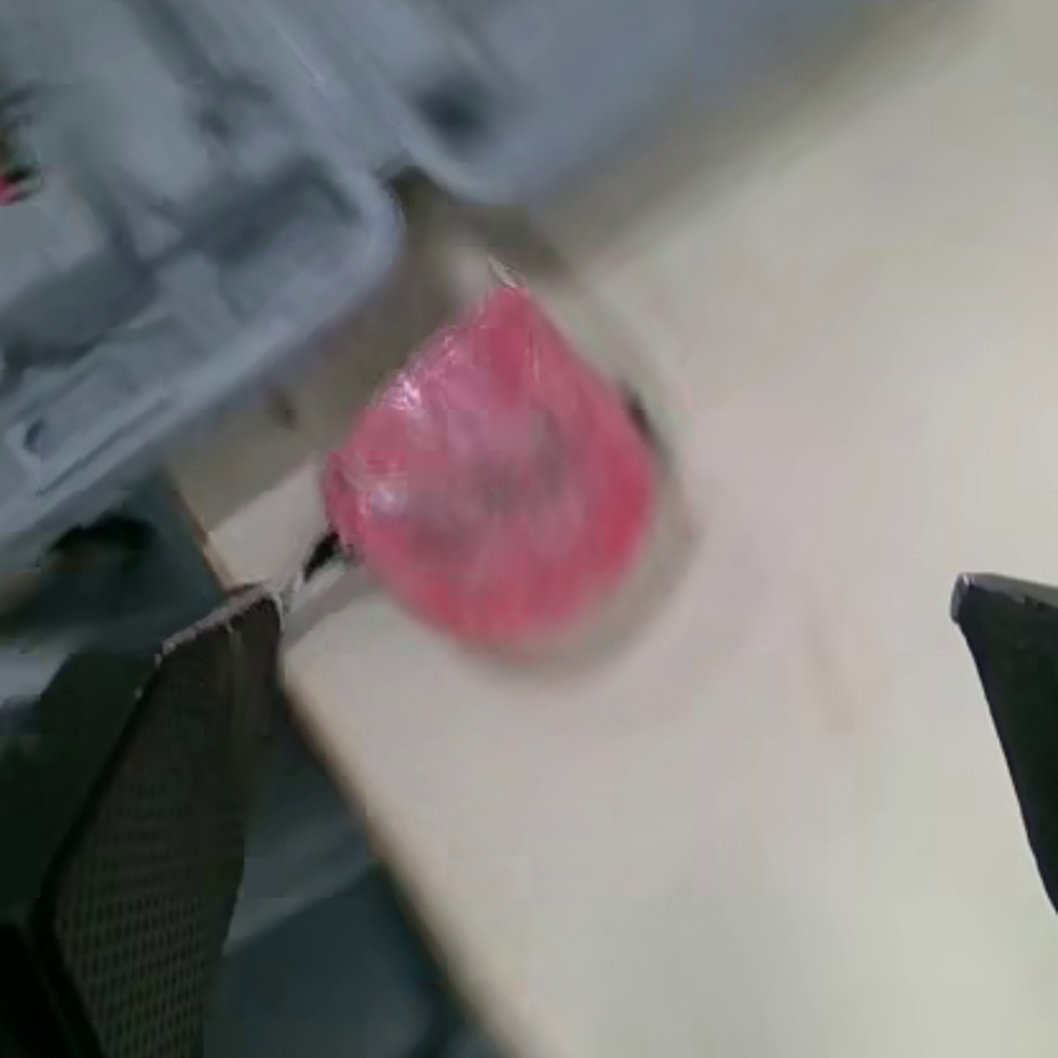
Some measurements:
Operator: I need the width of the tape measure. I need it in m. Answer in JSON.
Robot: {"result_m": 0.060}
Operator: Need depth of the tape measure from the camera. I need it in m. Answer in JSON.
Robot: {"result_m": 0.189}
